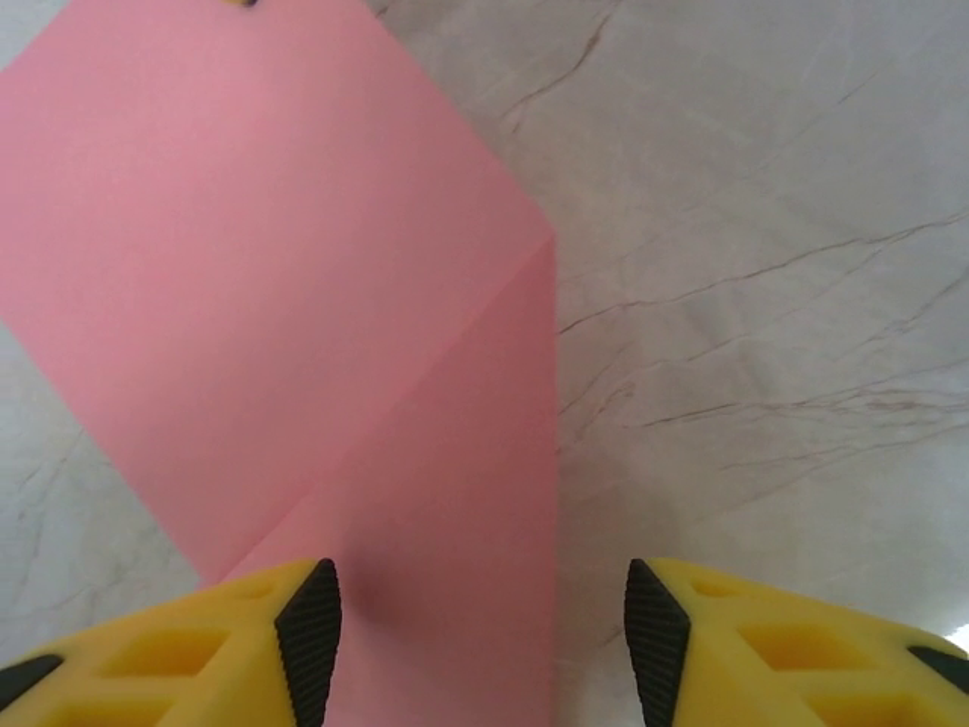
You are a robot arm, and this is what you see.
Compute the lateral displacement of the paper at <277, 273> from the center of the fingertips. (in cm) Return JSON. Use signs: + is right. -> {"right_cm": -4.2}
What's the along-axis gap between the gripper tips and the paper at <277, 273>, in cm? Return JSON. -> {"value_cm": 5.3}
